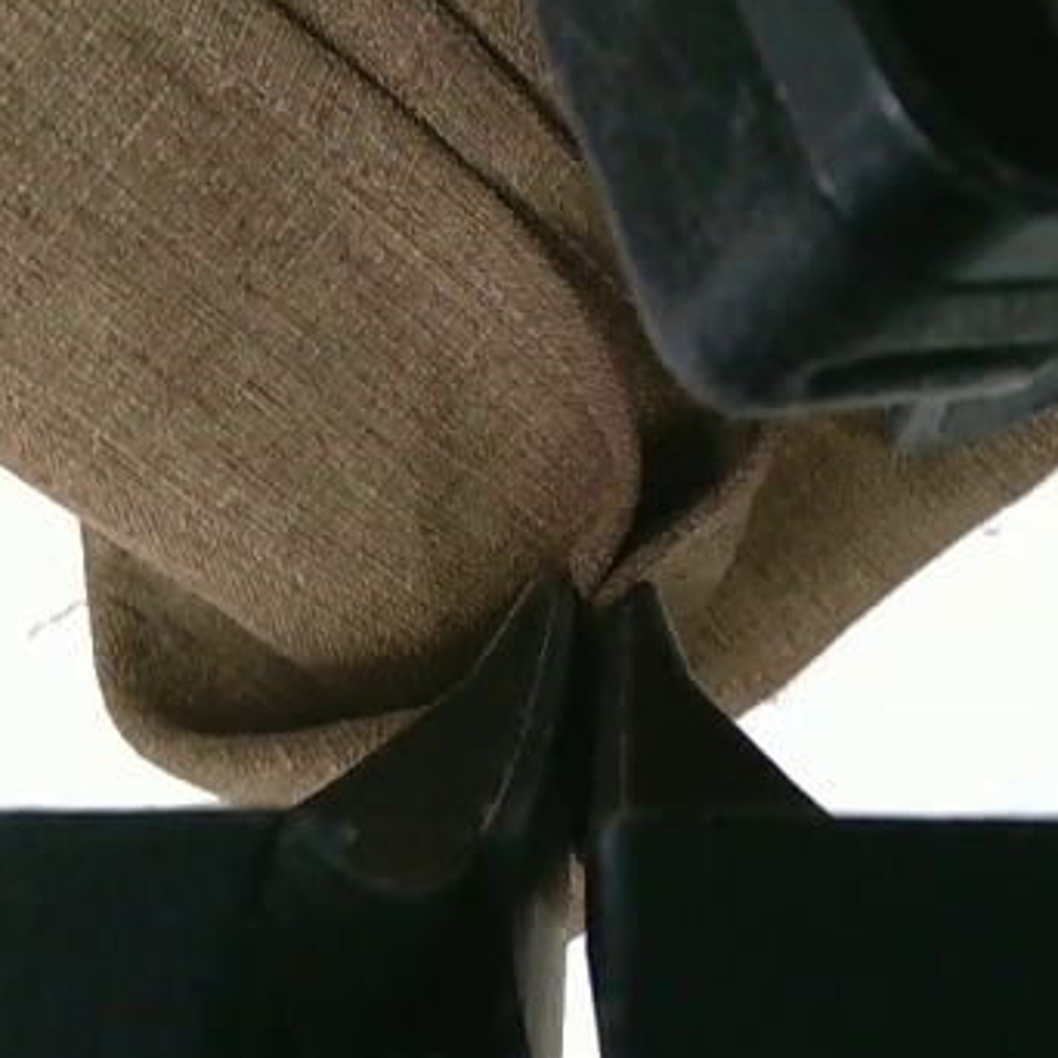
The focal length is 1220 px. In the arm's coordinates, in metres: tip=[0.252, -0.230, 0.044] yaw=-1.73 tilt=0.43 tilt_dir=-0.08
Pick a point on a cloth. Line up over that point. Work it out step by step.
Cloth: pixel (97, 63)
Where the gripper would land: (599, 552)
Offset right in the picture ≈ -0.057 m
Offset up in the picture ≈ 0.062 m
Picture right, in the arm's axes = (cos(yaw), sin(yaw)) = (cos(-1.73), sin(-1.73)) = (-0.159, -0.987)
Picture up, in the arm's axes = (-sin(yaw), cos(yaw)) = (0.987, -0.159)
Move = offset right * picture right + offset up * picture up = -0.057 * (-0.159, -0.987) + 0.062 * (0.987, -0.159) = (0.070, 0.046) m
New position = tip + move = (0.252, -0.230) + (0.070, 0.046) = (0.322, -0.184) m
Length of the move = sqrt(0.070^2 + 0.046^2) = 0.084 m
Lined up before moving (within 0.02 m)? 0.084 >= 0.02, so no
